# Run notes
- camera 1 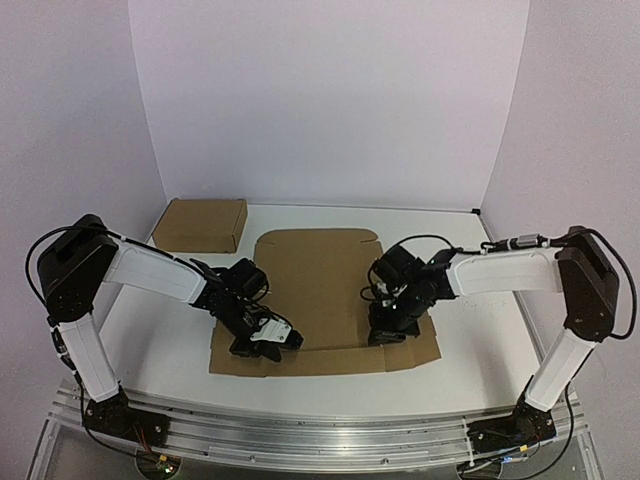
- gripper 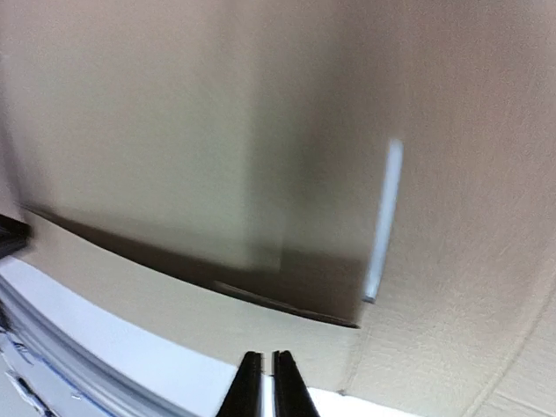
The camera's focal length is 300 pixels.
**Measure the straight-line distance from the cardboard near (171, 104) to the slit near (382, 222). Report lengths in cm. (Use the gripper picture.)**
9.4 cm.

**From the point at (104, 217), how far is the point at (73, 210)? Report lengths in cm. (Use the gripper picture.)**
3.3 cm.

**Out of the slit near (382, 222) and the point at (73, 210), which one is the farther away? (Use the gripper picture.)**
The point at (73, 210).

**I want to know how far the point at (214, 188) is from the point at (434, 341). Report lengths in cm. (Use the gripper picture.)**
11.2 cm.

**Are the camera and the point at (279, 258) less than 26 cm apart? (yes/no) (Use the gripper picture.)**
Yes.

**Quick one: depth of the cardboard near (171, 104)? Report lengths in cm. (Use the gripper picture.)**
11.4 cm.

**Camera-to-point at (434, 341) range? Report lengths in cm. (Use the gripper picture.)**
10.8 cm.

